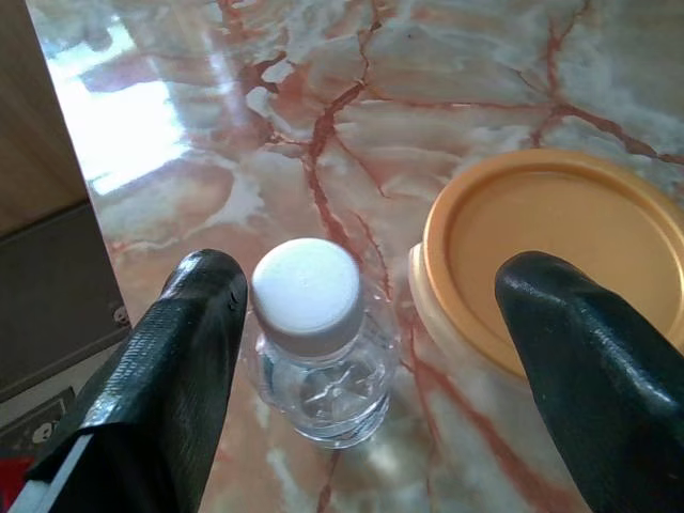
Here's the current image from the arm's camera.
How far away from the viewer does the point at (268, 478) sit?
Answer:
19.6 centimeters
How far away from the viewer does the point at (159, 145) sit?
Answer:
31.1 centimeters
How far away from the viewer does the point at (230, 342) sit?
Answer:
9.1 centimeters
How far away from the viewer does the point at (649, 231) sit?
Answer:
19.9 centimeters
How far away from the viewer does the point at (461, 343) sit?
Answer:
17.2 centimeters
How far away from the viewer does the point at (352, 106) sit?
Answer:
32.7 centimeters
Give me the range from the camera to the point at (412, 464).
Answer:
19.7 centimeters
